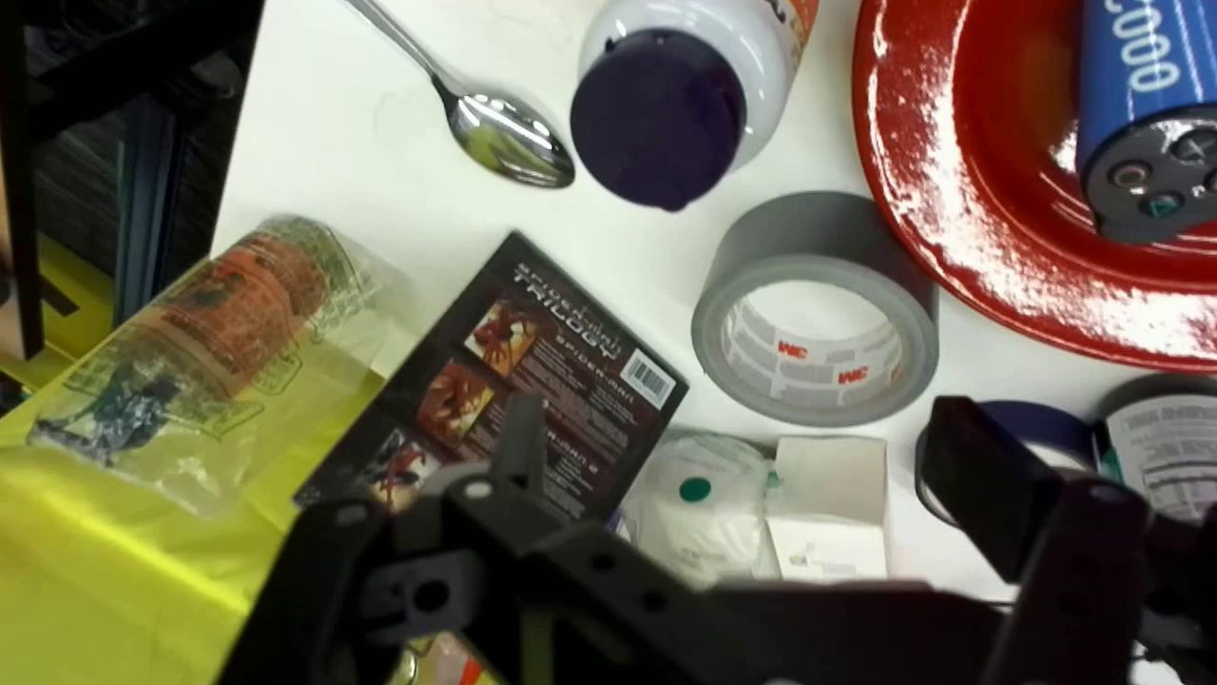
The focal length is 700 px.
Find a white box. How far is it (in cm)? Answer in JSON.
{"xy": [828, 505], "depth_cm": 36.8}
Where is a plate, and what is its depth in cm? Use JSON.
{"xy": [912, 144], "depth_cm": 25.3}
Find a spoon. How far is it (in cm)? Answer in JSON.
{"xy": [509, 137], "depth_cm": 33.5}
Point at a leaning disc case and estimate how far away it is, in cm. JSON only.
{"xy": [542, 380], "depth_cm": 37.0}
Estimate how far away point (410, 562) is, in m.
0.11
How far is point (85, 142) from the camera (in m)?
1.85
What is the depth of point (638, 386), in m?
0.40
